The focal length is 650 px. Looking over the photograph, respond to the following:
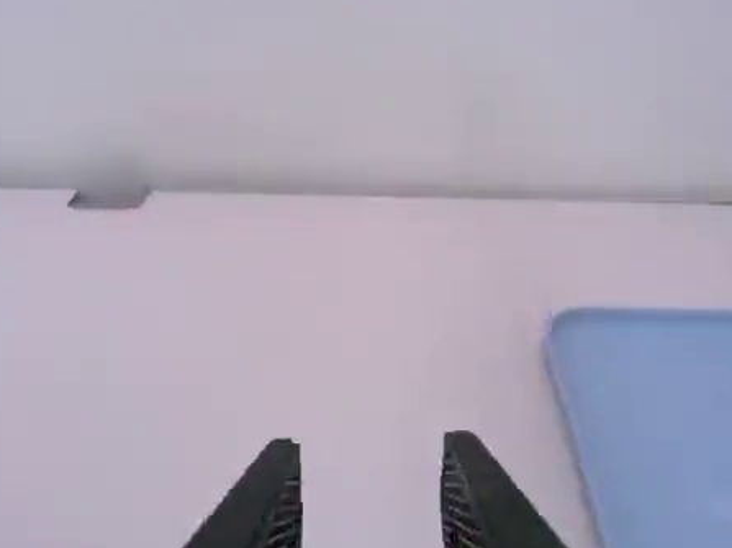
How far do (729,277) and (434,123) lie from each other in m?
0.268

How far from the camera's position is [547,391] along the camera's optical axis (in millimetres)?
406

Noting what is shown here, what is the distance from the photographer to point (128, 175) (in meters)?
0.602

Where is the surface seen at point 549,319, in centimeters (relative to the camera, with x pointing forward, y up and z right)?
(43.6, -3.1, 12.4)

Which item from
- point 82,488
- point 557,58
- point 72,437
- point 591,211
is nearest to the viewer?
point 82,488

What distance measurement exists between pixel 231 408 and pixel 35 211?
0.298 meters

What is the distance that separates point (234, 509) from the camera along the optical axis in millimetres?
72

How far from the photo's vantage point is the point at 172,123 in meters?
0.568

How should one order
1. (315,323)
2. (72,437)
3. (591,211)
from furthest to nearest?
(591,211)
(315,323)
(72,437)

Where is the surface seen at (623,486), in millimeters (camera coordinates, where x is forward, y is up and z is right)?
(347, -113, 137)

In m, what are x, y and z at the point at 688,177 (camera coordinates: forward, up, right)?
(0.580, 0.089, 0.296)

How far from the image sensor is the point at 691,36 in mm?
501

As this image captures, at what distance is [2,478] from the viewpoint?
0.351 m

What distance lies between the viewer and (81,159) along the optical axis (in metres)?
0.593

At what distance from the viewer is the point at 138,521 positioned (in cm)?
33.3

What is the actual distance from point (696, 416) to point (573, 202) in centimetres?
24.9

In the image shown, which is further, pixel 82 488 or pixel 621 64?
pixel 621 64

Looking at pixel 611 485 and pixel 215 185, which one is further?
pixel 215 185

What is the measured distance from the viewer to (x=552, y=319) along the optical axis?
437mm

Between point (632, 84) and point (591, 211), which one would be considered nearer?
point (632, 84)

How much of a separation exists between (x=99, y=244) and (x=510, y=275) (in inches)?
12.93

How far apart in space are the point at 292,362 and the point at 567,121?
1.052 ft

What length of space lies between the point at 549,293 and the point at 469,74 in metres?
0.195
